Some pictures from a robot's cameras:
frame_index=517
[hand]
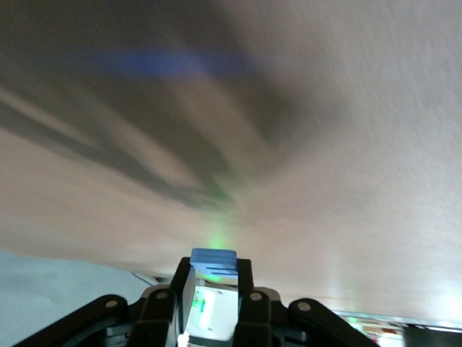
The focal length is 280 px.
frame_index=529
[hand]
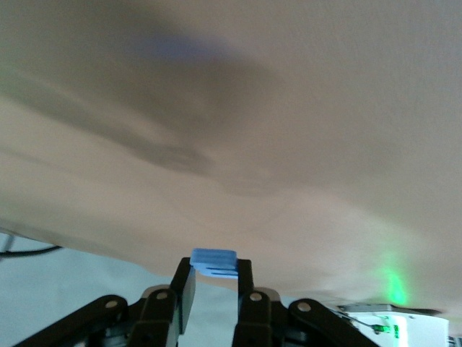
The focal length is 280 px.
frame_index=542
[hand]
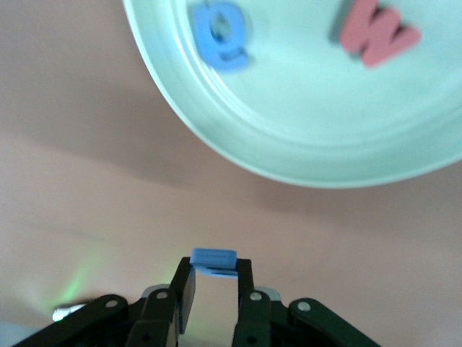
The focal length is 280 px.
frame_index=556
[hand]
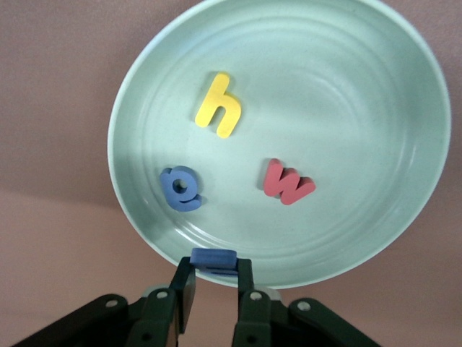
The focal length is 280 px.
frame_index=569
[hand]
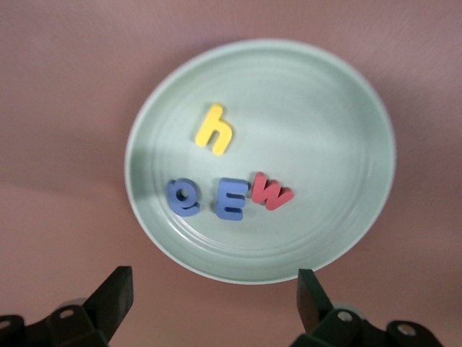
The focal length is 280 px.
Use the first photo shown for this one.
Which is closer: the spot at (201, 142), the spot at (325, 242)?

The spot at (201, 142).

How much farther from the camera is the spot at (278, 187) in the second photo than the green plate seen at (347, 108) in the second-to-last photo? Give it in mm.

35 mm.

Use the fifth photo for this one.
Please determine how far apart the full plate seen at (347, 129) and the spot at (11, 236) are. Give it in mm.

310 mm.

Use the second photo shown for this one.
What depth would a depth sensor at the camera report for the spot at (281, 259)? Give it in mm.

392 mm.

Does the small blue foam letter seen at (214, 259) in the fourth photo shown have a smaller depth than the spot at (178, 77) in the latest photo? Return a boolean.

True

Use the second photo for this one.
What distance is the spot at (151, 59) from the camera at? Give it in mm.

118 mm.

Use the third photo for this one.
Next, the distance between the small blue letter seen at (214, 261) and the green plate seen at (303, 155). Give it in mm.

86 mm.

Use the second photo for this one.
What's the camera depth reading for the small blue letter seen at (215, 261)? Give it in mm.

138 mm.

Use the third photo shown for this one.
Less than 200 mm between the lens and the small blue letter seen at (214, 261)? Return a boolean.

True

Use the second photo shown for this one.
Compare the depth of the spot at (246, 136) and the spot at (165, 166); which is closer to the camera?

The spot at (246, 136).

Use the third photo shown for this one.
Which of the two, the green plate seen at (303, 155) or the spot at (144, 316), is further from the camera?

The green plate seen at (303, 155).

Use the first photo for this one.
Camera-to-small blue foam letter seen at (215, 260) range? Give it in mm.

139 mm.

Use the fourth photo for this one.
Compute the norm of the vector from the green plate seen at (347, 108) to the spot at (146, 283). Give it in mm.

222 mm.

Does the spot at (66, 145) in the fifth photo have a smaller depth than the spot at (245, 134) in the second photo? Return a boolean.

False

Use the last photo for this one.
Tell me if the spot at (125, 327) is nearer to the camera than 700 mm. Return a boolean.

True

